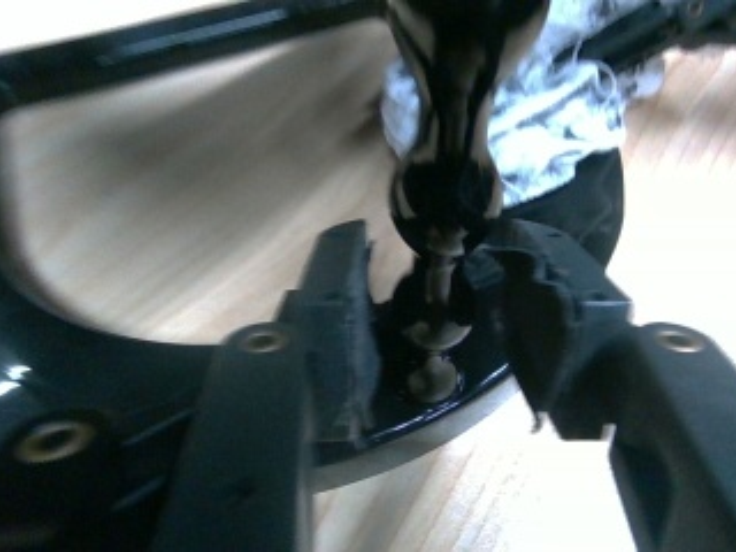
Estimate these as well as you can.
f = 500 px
Operator: Is it the case that pixel (208, 235) is closer to the camera than pixel (127, 518)?
Robot: Nope.
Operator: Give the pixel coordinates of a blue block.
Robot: Not in the image.
Operator: In this image, is pixel (288, 242) over 0.3 meters away from the camera?
Robot: Nope.
